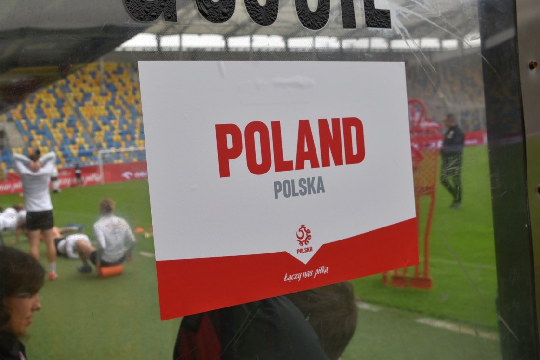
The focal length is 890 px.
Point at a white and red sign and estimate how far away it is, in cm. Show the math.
Pixel: (275, 177)
Edges: (151, 199), (410, 153)
Span in pixels = √((410 - 151)² + (199 - 153)²) = 263 px
Physical span ≈ 41.0 cm
Distance = focal length × physical span / span in pixels = 890 × 41.0 / 263 = 138.7 cm
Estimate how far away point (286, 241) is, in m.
1.392
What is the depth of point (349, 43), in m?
1.480
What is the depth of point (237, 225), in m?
1.353
